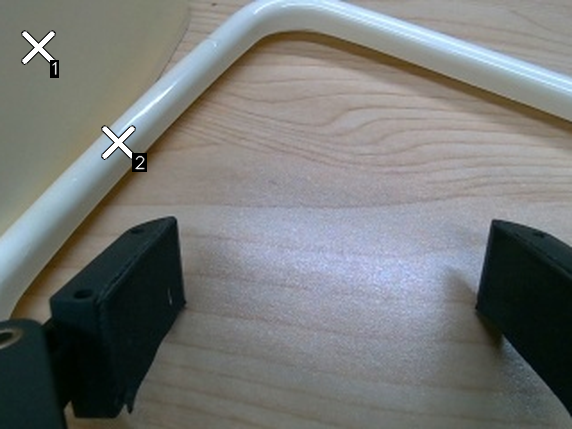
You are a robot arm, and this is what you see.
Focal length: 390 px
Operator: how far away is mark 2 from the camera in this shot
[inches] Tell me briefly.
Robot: Roughly 4.6 inches from the viewpoint.
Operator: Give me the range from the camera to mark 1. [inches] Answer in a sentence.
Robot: The camera is 4.0 inches from mark 1.
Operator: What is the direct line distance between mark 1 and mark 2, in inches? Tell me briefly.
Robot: Roughly 1.2 inches.
